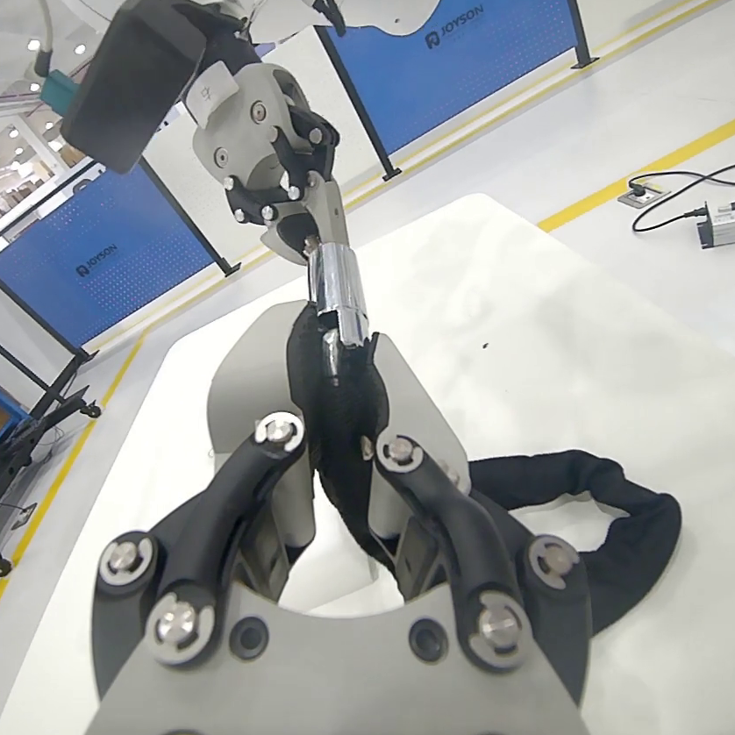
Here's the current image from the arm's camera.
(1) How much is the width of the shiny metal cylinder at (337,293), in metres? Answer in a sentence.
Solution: From the image, the width of the shiny metal cylinder at (337,293) is estimated at 0.016 metres.
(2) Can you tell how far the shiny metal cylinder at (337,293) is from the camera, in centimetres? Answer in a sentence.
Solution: The shiny metal cylinder at (337,293) is at a depth of 12.5 centimetres.
